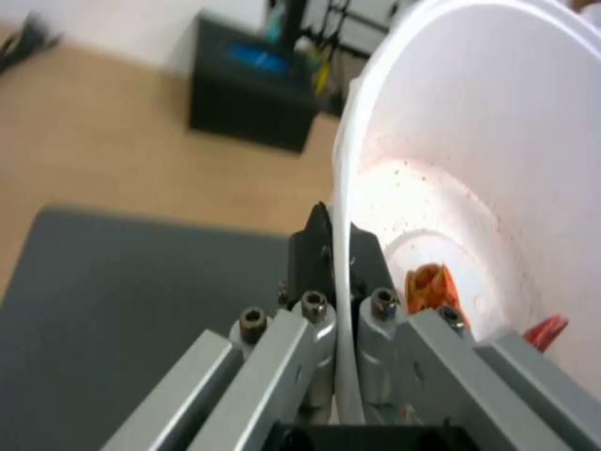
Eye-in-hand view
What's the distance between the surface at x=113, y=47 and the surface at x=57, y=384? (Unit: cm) 44.3 cm
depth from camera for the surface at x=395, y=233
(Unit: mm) 216 mm
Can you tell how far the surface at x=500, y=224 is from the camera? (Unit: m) 0.235 m
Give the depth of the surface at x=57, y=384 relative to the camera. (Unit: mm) 280 mm
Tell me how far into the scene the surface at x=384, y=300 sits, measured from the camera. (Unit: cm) 10.4 cm
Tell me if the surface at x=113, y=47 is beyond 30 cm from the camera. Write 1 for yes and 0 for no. 1
